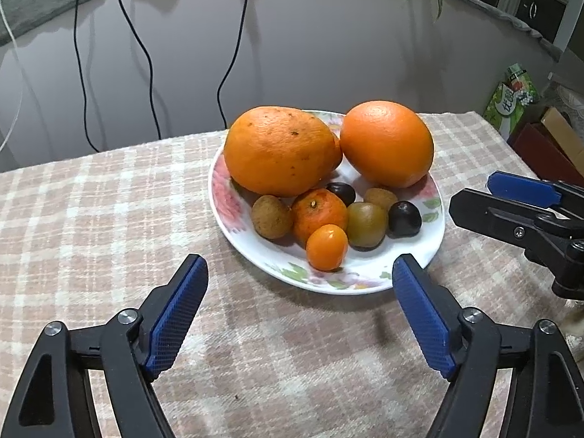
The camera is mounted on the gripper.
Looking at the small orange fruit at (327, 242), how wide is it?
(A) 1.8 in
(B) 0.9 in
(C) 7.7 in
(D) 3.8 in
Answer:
(B)
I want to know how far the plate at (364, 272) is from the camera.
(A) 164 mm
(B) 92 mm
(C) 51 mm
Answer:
(A)
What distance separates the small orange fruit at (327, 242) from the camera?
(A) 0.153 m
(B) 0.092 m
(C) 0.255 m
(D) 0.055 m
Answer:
(A)
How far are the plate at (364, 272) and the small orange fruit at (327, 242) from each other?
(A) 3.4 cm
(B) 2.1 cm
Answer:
(A)
